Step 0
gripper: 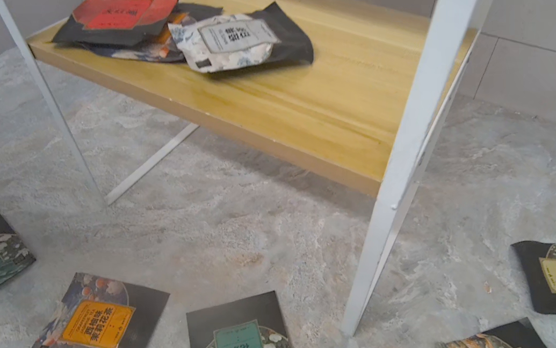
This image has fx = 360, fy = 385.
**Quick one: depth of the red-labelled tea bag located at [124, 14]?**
307 millimeters

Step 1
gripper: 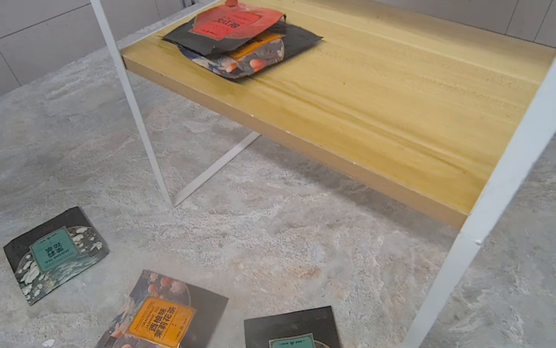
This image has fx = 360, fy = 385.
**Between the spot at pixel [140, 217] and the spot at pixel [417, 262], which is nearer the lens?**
The spot at pixel [417, 262]

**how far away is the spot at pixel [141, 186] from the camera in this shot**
452 millimeters

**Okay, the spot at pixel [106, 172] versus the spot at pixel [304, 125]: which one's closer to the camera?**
The spot at pixel [304, 125]

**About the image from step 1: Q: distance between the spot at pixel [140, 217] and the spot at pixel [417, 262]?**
303 millimeters

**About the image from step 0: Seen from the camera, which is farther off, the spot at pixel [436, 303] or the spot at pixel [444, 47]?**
The spot at pixel [436, 303]

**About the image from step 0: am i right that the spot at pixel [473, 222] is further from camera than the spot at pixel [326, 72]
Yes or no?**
Yes

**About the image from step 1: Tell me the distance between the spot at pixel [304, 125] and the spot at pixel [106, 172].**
339 millimeters

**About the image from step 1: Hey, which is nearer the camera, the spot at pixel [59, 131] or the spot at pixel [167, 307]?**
The spot at pixel [167, 307]

